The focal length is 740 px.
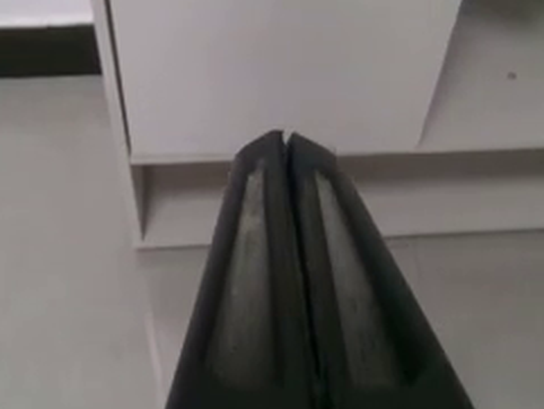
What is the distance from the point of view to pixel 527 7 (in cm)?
60.4

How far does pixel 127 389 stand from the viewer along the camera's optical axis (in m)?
0.53

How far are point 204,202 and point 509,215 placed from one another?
10.09 inches

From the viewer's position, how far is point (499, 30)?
1.936ft

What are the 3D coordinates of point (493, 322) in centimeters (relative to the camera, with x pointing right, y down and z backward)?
(16.8, 9.0, -58.5)

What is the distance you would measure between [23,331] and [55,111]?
0.22m

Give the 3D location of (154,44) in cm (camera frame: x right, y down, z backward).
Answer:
(-7.0, -9.3, -42.2)

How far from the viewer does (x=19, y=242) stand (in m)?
0.59

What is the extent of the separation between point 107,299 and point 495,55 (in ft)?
1.16

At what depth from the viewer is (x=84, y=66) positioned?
697 mm

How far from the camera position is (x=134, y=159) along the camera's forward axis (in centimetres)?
50.0

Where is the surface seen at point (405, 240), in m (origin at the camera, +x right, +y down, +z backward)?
(0.108, 0.030, -0.629)

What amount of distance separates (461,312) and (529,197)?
0.425 feet

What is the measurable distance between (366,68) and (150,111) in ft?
0.45

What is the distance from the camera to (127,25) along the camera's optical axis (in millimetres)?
409

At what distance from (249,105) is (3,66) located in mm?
327

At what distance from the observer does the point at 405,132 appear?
19.95 inches

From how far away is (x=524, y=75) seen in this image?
22.38 inches
